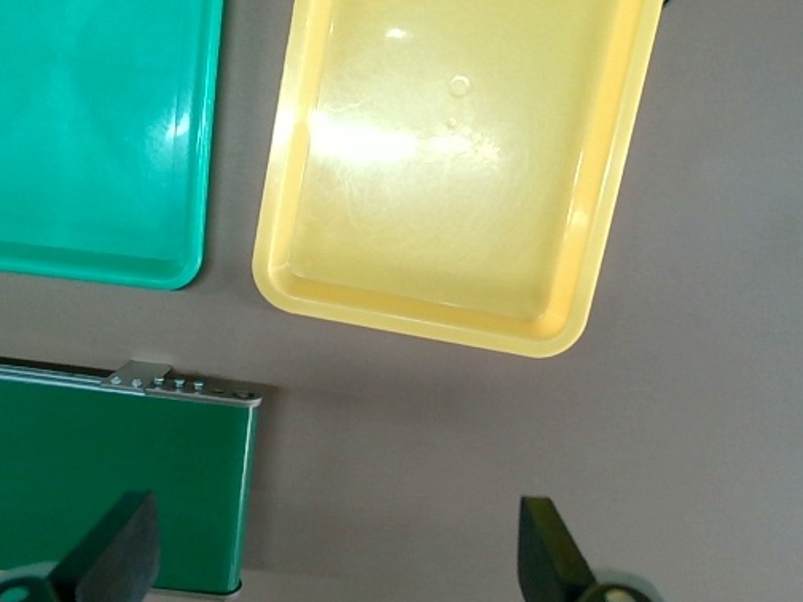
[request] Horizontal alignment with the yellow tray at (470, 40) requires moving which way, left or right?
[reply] right
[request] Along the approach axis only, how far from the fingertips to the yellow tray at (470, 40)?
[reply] 33.8 centimetres
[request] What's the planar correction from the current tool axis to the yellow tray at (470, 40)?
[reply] 8.0 centimetres right; 21.2 centimetres up
